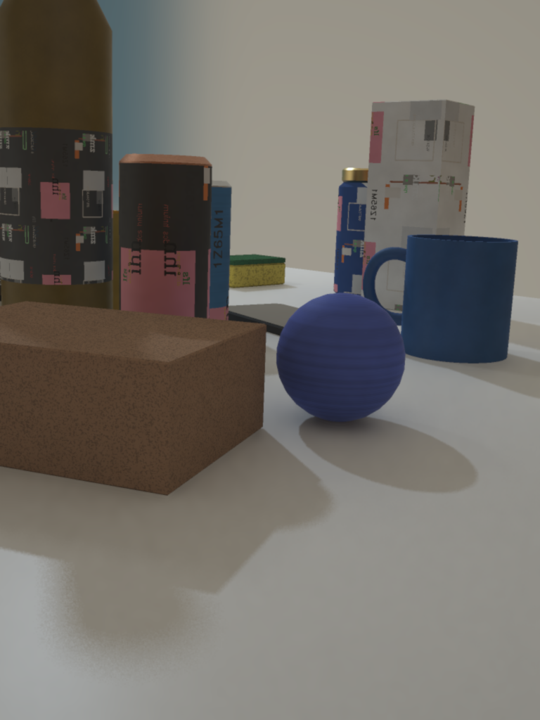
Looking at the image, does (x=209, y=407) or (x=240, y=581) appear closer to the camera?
(x=240, y=581)

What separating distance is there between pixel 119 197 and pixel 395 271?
42.3 cm

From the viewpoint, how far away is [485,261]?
0.582 meters

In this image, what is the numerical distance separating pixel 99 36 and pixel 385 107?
315 mm

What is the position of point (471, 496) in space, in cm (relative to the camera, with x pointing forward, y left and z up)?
(33.4, -8.1, -5.5)

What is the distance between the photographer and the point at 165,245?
1.512 ft

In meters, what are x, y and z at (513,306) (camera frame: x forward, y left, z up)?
(0.906, -0.266, 0.058)

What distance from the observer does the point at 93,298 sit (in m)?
0.650

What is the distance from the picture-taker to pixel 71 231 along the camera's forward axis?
2.060 feet

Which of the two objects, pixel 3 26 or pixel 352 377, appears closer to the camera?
pixel 352 377

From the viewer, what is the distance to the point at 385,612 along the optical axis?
24.0cm

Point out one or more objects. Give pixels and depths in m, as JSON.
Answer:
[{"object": "box", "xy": [414, 181], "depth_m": 0.811}, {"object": "can", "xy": [164, 234], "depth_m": 0.459}]

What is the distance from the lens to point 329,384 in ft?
1.320

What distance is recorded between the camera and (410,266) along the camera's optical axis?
0.610 m

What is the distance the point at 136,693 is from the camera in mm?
197

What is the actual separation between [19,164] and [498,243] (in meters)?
0.353

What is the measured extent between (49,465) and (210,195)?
0.666ft

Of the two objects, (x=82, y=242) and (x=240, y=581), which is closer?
(x=240, y=581)
